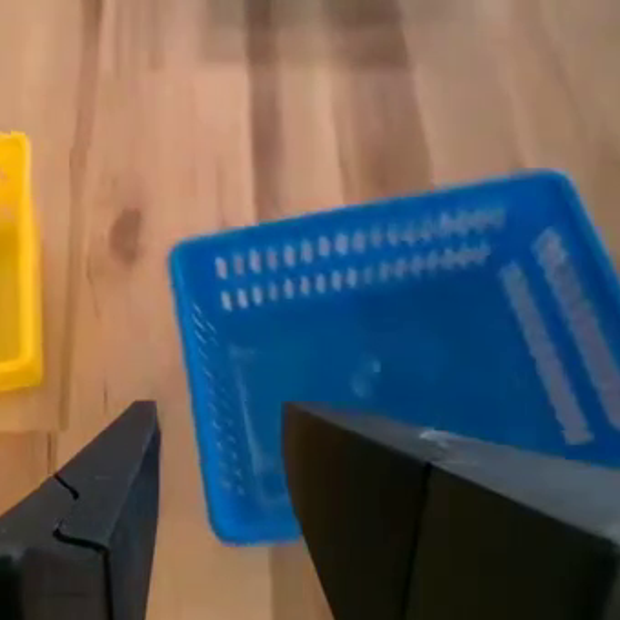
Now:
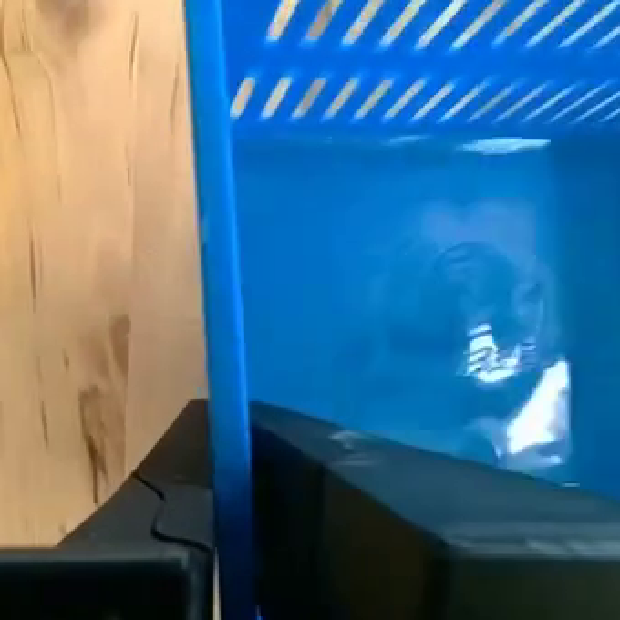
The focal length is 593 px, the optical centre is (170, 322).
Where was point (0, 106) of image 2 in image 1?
[88, 305]
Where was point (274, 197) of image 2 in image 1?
[247, 350]
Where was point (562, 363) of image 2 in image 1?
hidden
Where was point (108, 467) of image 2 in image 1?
hidden
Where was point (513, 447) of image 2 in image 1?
hidden
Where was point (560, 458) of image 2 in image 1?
hidden
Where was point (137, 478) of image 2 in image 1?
on the gripper
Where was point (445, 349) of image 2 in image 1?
hidden
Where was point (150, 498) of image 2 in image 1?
on the gripper
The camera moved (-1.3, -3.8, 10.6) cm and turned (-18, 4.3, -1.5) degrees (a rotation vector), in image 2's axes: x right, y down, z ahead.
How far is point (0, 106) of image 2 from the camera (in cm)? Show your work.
Match in image 1: (88, 305)
Lens distortion: small
Corrected for the turn = (88, 305) rotated by (18, -4.3, 1.5) degrees = (38, 106)
Disparity in x = 38 - 0 = 38 px
Pixels from centre = 38 - 170 = -132 px
Depth = (focal length · move right - pixels from centre · move ahead) / disparity = (593 · (-1.3) - (-132) · 10.6) / 38 = (-770.9 - (-1399.2)) / 38 = 628.3 / 38 = 16.5 cm
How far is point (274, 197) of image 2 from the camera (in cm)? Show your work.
Match in image 1: (247, 350)
Lens distortion: small
Corrected for the turn = (247, 350) rotated by (18, -4.3, 1.5) degrees = (205, 162)
Disparity in x = 205 - 274 = -69 px
Pixels from centre = 205 - 170 = 35 px
Depth = (focal length · move right - pixels from centre · move ahead) / disparity = (593 · (-1.3) - 35 · 10.6) / (-69) = (-770.9 - 371) / (-69) = -1141.9 / (-69) = 16.5 cm
